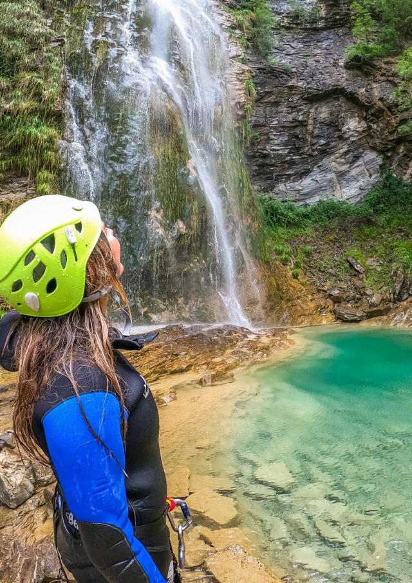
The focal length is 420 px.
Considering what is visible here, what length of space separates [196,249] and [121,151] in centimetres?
280

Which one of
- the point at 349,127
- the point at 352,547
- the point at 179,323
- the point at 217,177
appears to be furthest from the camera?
the point at 349,127

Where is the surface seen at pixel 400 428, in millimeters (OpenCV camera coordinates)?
(1885, 1331, 4094)

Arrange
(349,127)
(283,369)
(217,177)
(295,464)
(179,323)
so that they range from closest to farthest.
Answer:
(295,464), (283,369), (179,323), (217,177), (349,127)

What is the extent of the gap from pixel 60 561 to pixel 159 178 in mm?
9124

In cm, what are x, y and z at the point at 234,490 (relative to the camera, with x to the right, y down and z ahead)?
(21, 147, 312)

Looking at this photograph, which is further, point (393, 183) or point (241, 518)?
point (393, 183)

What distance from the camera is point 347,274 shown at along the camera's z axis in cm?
1279

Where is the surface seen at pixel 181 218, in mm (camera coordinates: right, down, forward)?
(-577, -1694, 9820)

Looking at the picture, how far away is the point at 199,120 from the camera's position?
11336mm

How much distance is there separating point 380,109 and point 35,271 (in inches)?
612

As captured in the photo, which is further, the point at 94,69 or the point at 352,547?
the point at 94,69

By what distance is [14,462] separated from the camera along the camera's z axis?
2.74m

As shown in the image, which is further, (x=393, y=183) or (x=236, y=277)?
(x=393, y=183)

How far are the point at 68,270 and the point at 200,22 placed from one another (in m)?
14.5

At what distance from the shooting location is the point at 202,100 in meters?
11.6

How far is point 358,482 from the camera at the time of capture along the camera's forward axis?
3.14 m

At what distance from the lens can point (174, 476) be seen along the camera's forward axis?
3.33 metres

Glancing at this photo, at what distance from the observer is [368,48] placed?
1419cm

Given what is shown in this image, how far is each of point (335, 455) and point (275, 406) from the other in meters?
1.28

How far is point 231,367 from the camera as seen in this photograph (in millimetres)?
6367

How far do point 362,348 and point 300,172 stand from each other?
941 cm

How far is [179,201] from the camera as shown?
989 centimetres
